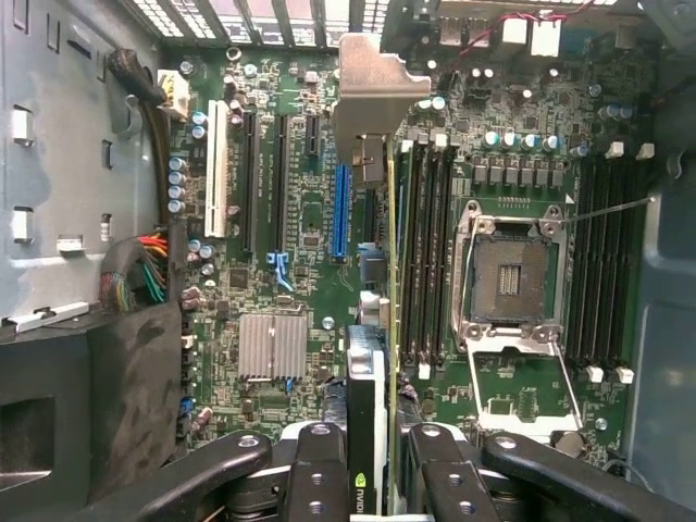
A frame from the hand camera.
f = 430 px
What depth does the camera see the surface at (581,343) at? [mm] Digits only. 292
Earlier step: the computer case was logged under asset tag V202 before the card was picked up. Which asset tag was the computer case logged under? The computer case was logged under asset tag V202.
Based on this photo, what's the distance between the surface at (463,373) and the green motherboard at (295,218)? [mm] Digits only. 157
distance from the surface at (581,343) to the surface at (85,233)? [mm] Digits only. 309
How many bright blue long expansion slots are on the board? Just one
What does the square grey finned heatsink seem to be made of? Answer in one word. Metal
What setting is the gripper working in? Inside an open computer case
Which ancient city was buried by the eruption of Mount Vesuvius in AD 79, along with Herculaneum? Pompeii
